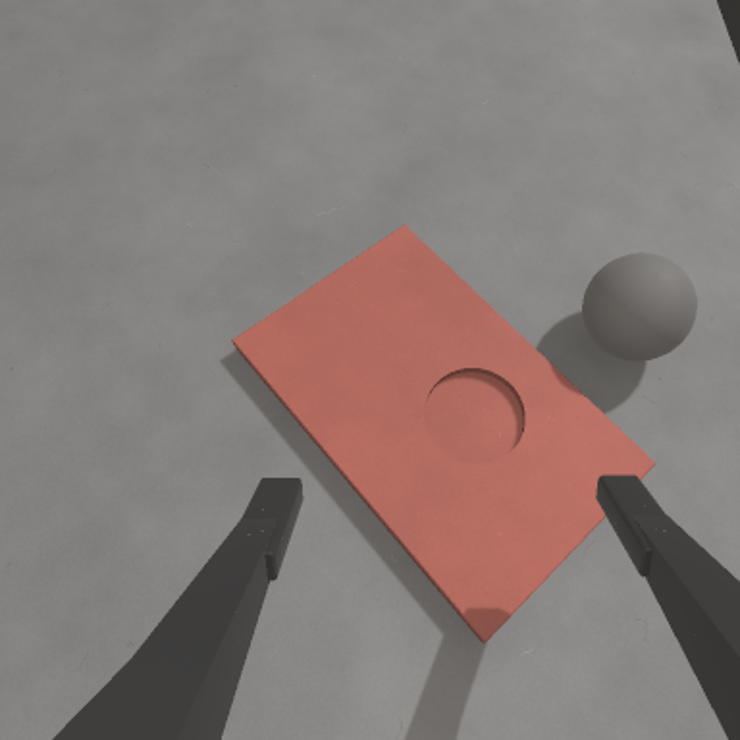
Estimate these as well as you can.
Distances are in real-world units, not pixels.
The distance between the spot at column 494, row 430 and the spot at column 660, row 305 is 0.070 m.
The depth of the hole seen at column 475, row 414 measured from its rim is 0.004 m.
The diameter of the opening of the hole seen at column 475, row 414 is 0.036 m.
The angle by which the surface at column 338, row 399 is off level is 0 degrees.
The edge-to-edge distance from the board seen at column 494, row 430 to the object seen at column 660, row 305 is 0.017 m.
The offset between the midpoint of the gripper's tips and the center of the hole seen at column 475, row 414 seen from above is 0.038 m.
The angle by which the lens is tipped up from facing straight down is 25 degrees.
